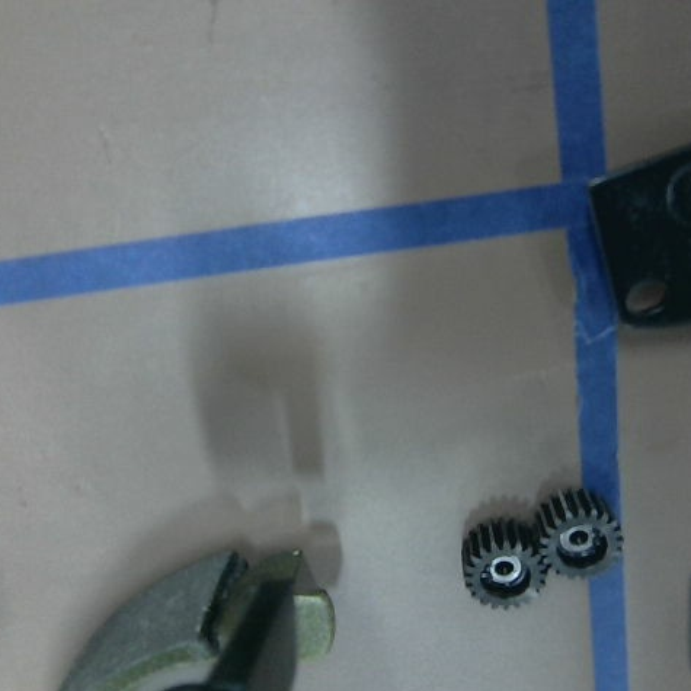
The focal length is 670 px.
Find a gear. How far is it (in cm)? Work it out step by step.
Location: (575, 524)
Edges: (579, 489), (579, 576)
Size in the image = 576 - 489 = 87 px
Actual size ~ 2.2 cm
Distance from the camera = focal length * actual size / size in the image = 670 * 2.2 / 87 = 16.9 cm
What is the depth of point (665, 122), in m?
0.145
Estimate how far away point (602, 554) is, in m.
0.173
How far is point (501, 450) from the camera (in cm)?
17.1
